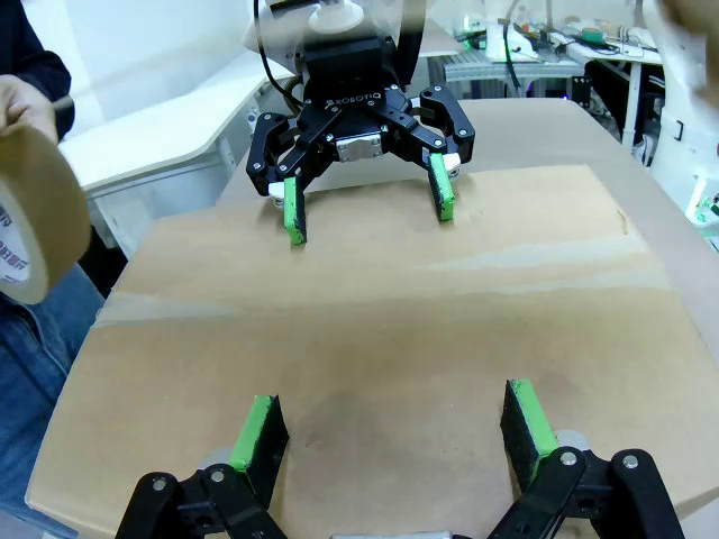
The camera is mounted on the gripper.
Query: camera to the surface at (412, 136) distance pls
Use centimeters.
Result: 25.2
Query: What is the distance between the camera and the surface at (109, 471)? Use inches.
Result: 5.7
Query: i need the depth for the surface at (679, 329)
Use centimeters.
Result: 15.4
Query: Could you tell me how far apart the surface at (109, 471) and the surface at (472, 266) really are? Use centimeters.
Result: 20.9
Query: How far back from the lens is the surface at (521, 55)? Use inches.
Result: 53.4
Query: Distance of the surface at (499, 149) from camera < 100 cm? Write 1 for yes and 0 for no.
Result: 1
